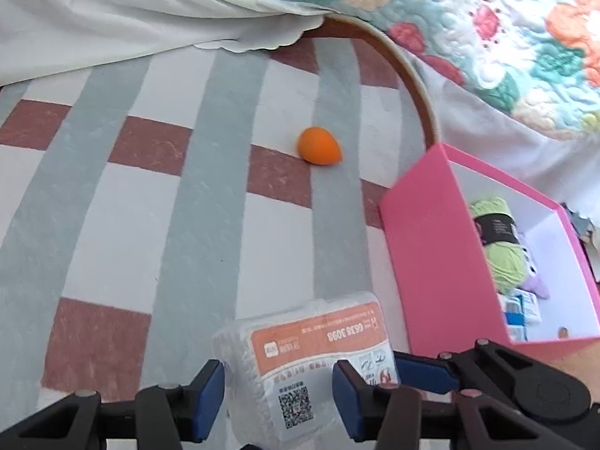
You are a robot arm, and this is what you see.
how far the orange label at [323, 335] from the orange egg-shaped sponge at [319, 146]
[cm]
roughly 27.4 centimeters
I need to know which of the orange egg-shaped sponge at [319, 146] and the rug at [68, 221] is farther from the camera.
the orange egg-shaped sponge
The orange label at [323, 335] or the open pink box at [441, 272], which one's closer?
The orange label.
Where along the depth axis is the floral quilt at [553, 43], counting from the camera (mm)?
It's 272 millimeters away.
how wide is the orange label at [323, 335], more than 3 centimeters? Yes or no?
no
